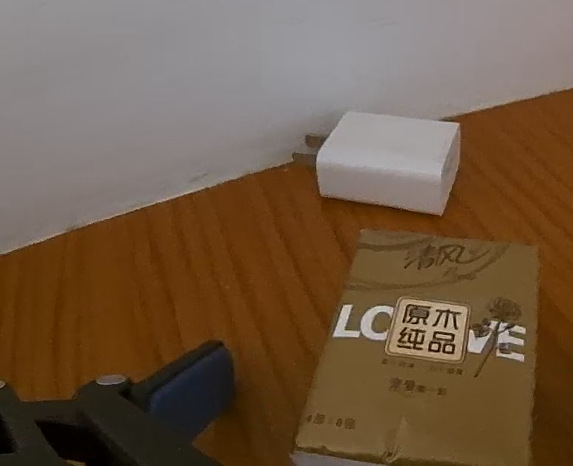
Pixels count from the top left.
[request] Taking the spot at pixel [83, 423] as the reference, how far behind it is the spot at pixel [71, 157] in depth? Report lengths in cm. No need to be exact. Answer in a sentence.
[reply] The camera's distance to the spot at pixel [71, 157] is greater than its distance to the spot at pixel [83, 423] by 11 cm.
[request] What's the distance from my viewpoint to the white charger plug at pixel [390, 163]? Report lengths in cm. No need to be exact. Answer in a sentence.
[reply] The white charger plug at pixel [390, 163] appears at a camera distance of 17 cm.
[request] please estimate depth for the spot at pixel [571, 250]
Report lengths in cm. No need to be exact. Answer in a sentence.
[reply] The camera is separated from the spot at pixel [571, 250] by 15 cm.
